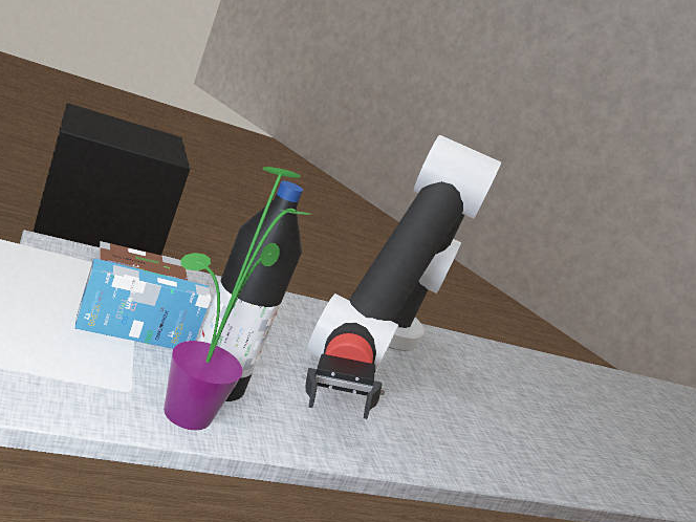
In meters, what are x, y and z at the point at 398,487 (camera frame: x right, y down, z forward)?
(0.069, 0.310, 1.009)

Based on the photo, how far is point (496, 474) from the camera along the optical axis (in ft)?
3.678

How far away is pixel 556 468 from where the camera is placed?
1.213 m

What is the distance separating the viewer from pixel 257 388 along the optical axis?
3.517 ft

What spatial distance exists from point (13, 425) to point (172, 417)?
7.47 inches

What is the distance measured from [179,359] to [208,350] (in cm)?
5.2

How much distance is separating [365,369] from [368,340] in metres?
0.073

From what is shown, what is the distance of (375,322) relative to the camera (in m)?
1.151

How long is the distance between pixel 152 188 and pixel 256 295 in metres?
1.421

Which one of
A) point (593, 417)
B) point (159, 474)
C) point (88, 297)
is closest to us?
point (88, 297)

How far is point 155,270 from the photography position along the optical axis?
123.0 cm

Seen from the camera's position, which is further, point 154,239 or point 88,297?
point 154,239

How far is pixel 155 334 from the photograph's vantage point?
1.057 meters

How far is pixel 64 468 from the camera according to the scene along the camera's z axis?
1767 millimetres

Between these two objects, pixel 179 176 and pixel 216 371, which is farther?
pixel 179 176

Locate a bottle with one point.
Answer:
(260,285)

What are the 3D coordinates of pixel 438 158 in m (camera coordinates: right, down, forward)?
(0.149, -0.168, 1.210)

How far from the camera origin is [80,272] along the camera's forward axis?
117.2cm

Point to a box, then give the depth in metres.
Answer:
[142,305], 1.032 metres
